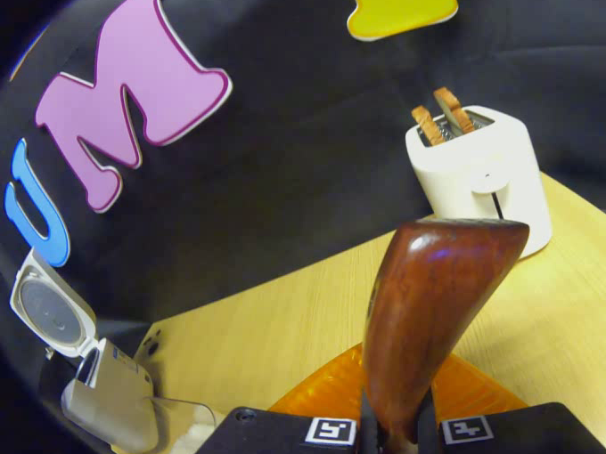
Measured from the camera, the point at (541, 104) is 10.8 inches away.
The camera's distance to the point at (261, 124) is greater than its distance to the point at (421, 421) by 11.3 inches.
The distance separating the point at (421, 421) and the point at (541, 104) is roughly 18.3 inches.
